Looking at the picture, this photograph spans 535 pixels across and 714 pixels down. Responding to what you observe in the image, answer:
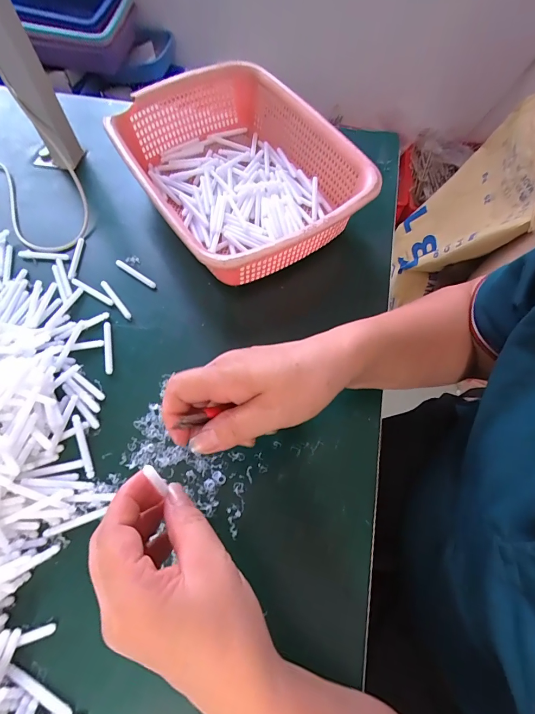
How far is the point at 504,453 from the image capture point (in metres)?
0.238

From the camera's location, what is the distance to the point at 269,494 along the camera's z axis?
31.0cm

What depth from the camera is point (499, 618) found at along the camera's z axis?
21.8 centimetres

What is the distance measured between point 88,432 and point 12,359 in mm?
102

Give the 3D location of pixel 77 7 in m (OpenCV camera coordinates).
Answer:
(-0.501, -0.922, 0.937)

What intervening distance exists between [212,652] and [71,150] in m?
0.550

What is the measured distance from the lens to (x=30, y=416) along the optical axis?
0.313m

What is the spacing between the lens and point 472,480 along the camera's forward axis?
26.8cm

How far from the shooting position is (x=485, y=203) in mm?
980

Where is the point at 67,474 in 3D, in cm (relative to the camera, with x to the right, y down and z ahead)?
(-17.7, 10.4, 31.3)

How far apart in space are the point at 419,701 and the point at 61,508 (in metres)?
0.392

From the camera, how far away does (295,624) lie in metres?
0.269

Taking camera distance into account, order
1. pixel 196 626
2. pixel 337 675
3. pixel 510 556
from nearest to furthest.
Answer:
pixel 196 626
pixel 510 556
pixel 337 675

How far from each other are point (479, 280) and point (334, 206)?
0.188 m

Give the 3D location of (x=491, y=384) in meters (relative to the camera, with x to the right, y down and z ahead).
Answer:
(0.171, 0.021, 0.271)

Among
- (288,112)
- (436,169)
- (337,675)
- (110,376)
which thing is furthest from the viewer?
(436,169)

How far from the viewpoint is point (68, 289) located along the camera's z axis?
394 mm

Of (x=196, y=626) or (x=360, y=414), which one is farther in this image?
(x=360, y=414)

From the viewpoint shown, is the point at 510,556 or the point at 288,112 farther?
the point at 288,112

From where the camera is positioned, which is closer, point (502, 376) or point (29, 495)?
point (502, 376)

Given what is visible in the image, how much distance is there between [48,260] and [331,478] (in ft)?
1.291

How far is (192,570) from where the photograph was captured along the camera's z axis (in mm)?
196

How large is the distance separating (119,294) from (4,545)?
0.819 ft
